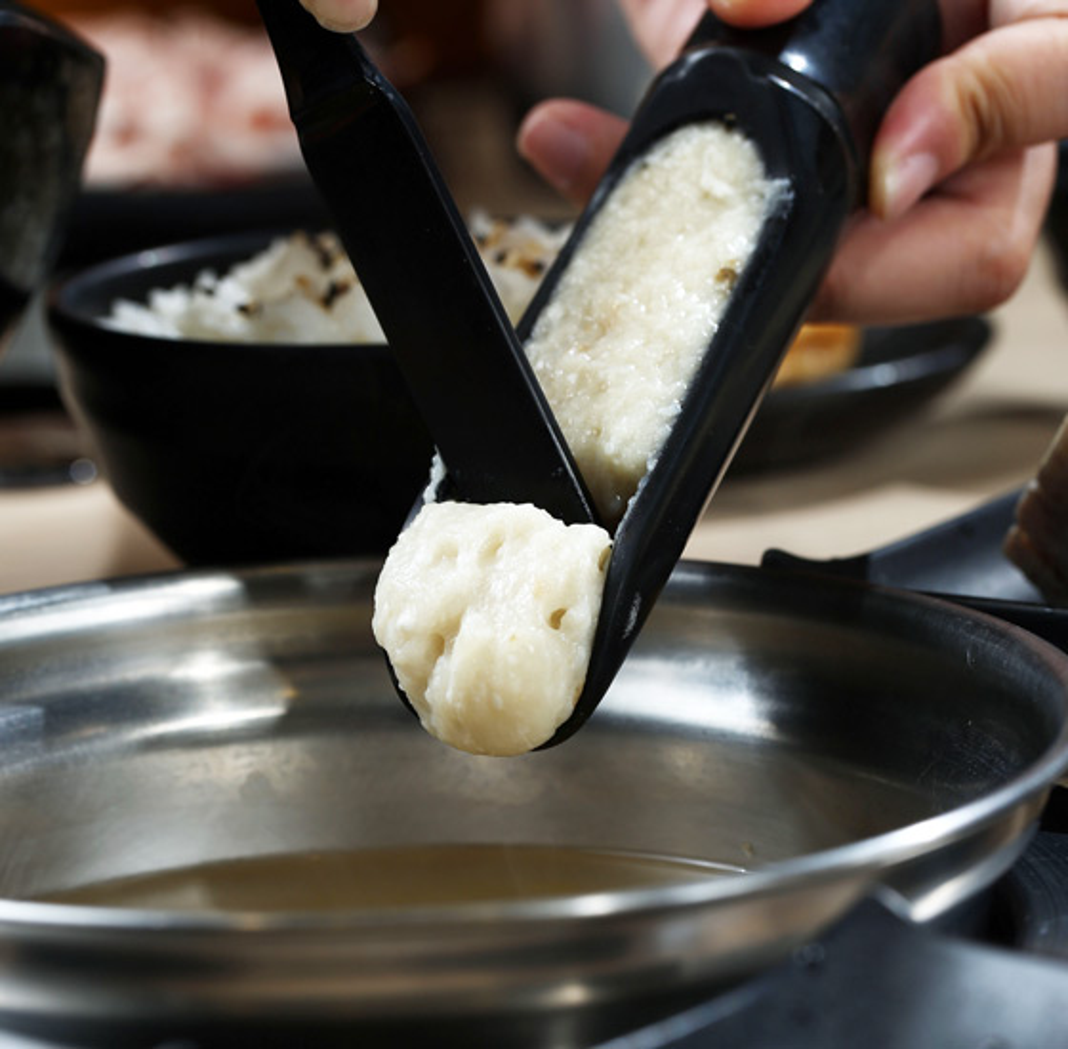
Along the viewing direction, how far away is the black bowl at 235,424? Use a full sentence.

From where the picture was taken, the black bowl at 235,424 is about 49.1 cm away.

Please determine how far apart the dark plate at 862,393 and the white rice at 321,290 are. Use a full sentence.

Between the dark plate at 862,393 and the white rice at 321,290, the distance is 15.8 cm.

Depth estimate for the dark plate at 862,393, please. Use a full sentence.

The picture puts the dark plate at 862,393 at a depth of 61.1 cm.

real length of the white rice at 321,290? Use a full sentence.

The longest measurement of the white rice at 321,290 is around 10.5 cm.

